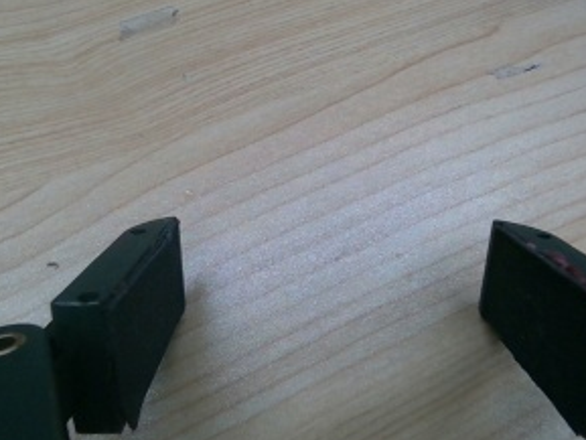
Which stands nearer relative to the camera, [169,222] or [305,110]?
[169,222]

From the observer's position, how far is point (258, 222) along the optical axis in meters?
0.12

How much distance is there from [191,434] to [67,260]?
0.06 m

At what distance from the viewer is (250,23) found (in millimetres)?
158

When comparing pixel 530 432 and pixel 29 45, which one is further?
pixel 29 45

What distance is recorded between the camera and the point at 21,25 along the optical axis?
0.16 m

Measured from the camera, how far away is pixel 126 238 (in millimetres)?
82

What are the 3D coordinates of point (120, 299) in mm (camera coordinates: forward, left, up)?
(65, 25, -12)

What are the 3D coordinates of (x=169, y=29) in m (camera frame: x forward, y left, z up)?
(0.156, 0.044, 0.068)

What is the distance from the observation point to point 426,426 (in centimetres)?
9.7

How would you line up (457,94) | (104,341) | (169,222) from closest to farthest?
1. (104,341)
2. (169,222)
3. (457,94)

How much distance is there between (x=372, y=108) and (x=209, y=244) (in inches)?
2.63

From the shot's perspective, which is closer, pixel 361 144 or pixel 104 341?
pixel 104 341

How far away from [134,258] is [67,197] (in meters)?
0.06

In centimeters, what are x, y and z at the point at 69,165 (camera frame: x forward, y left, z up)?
(12.8, 6.5, 1.6)

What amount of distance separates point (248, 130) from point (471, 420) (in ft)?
0.32

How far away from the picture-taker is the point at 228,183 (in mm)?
126

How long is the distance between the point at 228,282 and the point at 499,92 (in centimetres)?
10.6

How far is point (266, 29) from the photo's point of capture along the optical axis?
0.16 metres

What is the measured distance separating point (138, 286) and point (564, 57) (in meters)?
0.16

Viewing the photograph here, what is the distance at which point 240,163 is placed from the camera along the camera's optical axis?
0.424 feet

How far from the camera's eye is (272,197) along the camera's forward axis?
12.4 cm

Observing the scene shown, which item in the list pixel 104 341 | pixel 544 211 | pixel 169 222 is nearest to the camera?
pixel 104 341
